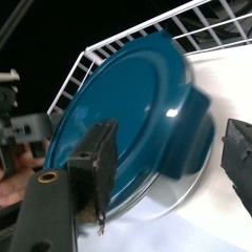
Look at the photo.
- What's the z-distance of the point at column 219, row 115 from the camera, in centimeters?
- around 41.0 cm
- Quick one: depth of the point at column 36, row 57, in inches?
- around 46.1 in
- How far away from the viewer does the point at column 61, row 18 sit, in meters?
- around 1.212 m
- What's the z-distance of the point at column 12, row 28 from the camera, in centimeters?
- around 110.5 cm
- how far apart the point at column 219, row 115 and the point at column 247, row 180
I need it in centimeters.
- around 36.0 cm
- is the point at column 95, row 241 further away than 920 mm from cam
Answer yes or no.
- no
